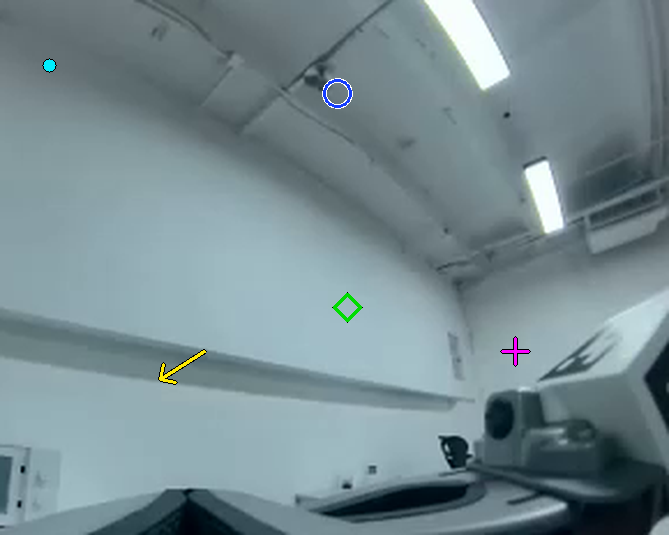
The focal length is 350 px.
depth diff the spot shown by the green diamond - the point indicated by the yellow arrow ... 1.26 meters
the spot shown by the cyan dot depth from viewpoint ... 1.34 meters
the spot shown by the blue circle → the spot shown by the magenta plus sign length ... 3.81 meters
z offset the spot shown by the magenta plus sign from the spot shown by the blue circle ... 2.01 meters
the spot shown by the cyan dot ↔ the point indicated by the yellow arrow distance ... 1.79 meters
